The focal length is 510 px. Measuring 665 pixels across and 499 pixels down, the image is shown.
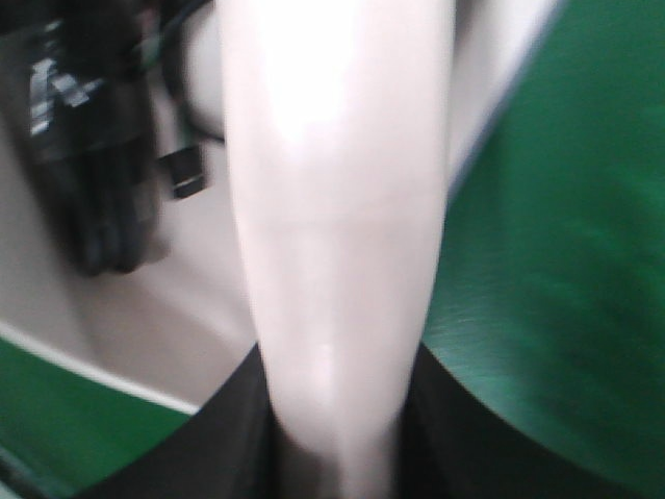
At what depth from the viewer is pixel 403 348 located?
10.2 cm

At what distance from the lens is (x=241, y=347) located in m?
0.190

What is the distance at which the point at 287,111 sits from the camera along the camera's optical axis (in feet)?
0.249

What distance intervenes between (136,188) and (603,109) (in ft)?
0.498

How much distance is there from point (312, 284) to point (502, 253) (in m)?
0.120

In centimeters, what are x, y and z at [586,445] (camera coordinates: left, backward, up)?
(-9.6, -19.9, -7.4)

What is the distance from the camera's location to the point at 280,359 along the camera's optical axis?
0.098m

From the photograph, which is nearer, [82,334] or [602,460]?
[82,334]

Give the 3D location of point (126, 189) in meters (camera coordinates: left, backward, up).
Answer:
(0.064, -0.161, 0.019)

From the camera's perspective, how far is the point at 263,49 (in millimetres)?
75

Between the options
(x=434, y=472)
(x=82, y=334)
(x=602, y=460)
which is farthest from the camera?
(x=602, y=460)

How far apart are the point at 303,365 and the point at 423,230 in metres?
0.030

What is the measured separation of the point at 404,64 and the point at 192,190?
0.112 metres

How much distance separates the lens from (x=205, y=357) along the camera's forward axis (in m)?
0.180

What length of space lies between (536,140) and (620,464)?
12.7cm

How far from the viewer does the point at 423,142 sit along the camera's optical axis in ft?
0.267

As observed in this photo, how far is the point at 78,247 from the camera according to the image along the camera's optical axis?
6.29 inches

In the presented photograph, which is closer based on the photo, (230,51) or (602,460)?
(230,51)

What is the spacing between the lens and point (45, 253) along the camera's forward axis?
0.153m

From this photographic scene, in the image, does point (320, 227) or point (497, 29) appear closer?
point (320, 227)

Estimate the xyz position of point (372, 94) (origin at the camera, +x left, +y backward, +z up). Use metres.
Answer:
(-0.006, -0.076, 0.023)

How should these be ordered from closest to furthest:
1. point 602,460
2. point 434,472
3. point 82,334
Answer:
point 434,472
point 82,334
point 602,460

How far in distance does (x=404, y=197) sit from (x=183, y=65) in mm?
123
